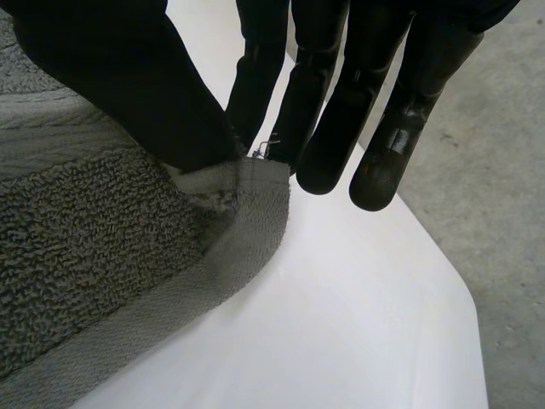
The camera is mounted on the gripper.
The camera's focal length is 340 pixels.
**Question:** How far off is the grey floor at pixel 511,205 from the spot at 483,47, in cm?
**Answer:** Around 22.3cm.

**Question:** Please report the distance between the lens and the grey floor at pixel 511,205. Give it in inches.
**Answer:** Around 18.9in.

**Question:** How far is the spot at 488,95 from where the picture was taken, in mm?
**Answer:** Around 448mm.

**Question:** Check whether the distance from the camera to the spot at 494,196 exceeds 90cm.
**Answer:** Nope.

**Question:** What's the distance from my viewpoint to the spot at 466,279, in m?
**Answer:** Around 0.542m.

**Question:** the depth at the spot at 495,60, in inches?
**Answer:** Around 17.0in.

